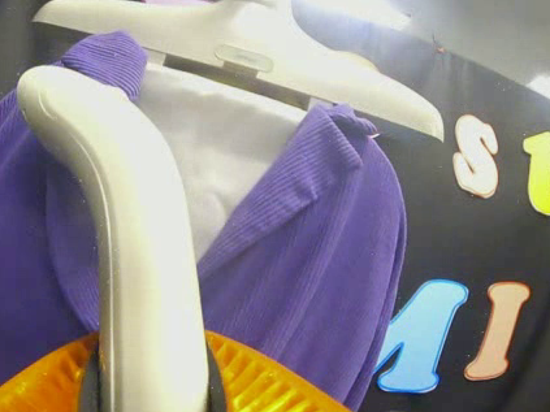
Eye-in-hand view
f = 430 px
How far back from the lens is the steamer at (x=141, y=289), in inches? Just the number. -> 4.3
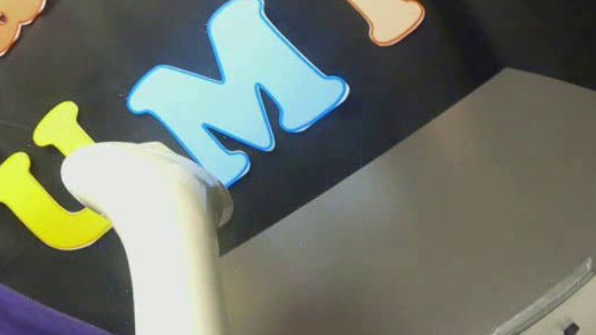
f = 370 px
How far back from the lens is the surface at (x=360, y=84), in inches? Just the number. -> 28.5
